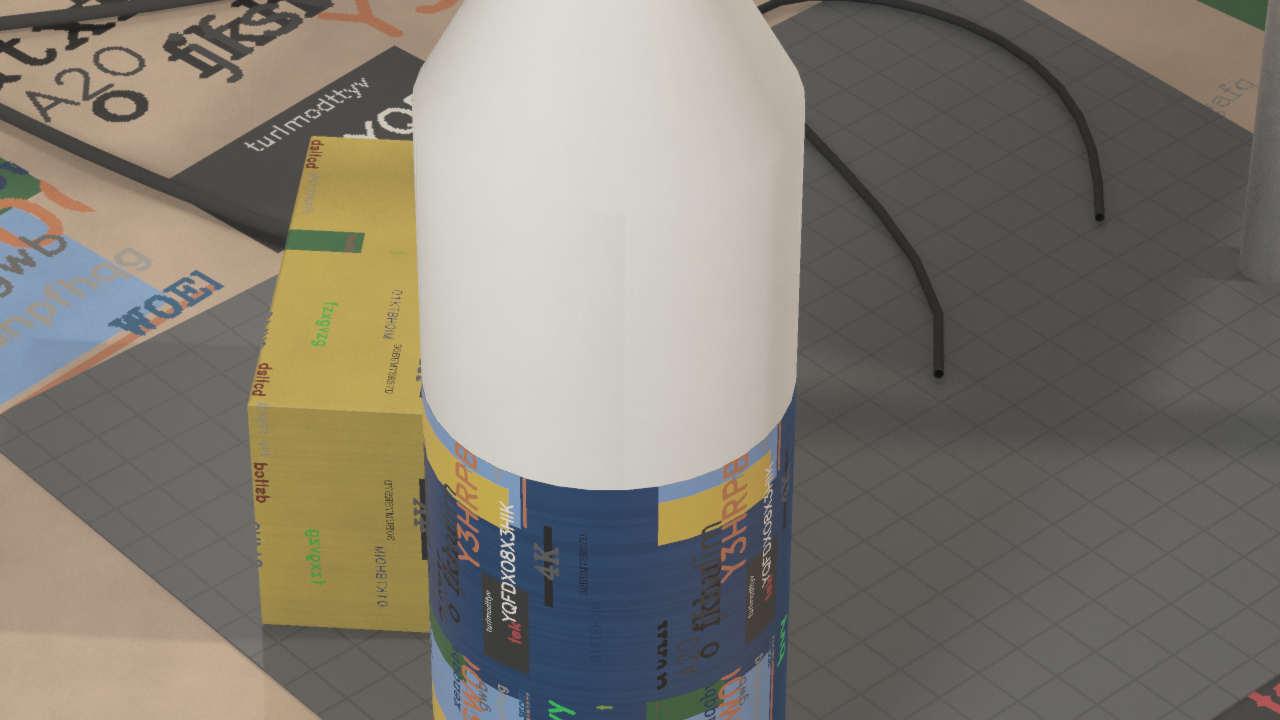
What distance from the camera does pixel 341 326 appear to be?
3.754 ft

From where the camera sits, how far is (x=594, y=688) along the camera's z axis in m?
1.008

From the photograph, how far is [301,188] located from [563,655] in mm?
236

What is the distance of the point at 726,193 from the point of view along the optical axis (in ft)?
3.051

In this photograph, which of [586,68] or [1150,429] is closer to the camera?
[586,68]

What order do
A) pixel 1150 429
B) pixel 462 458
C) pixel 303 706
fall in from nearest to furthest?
pixel 462 458
pixel 303 706
pixel 1150 429

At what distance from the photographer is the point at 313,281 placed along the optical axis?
116.0cm

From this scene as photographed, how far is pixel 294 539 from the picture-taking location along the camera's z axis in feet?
3.761

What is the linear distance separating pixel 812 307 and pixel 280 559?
20.8cm

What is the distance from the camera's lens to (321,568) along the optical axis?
1.152 meters

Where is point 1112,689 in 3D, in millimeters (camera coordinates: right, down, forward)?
(127, 88, 1148)

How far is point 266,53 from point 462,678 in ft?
1.328

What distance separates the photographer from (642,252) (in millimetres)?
930

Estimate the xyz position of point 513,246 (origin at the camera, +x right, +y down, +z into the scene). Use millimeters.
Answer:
(-28, -25, 935)

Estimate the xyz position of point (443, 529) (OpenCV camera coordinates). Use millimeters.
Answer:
(-46, 40, 1009)

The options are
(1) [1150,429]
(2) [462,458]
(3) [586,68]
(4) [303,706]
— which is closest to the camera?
(3) [586,68]

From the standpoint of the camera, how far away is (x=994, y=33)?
1.390 metres

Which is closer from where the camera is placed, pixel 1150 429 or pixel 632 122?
pixel 632 122

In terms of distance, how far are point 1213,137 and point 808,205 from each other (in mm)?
134

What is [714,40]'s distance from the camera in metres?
0.926

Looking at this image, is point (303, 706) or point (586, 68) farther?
point (303, 706)

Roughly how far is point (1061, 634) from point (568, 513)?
0.765ft

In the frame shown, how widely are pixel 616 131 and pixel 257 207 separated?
0.416 meters
